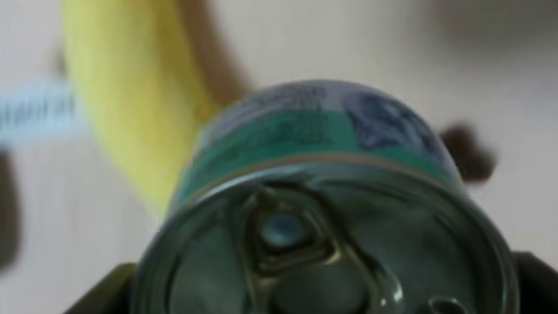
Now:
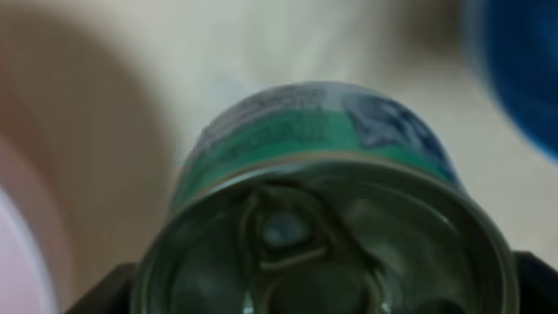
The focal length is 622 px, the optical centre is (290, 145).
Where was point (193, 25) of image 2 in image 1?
out of view
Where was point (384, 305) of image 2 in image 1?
moved
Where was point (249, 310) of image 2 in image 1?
moved
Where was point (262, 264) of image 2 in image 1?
moved
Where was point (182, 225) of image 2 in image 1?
on the gripper
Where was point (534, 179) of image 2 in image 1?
out of view
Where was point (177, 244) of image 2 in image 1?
on the gripper
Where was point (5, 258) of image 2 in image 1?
out of view
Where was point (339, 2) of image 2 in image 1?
out of view
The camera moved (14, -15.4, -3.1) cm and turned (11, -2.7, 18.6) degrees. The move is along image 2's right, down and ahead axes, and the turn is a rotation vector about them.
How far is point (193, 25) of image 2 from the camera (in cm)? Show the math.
Match in image 1: out of view, so can't triangulate
Depth by eye ≈ 24.0 cm
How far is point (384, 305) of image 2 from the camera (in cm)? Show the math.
Match in image 1: it moved, so can't triangulate
Depth by eye ≈ 9.5 cm
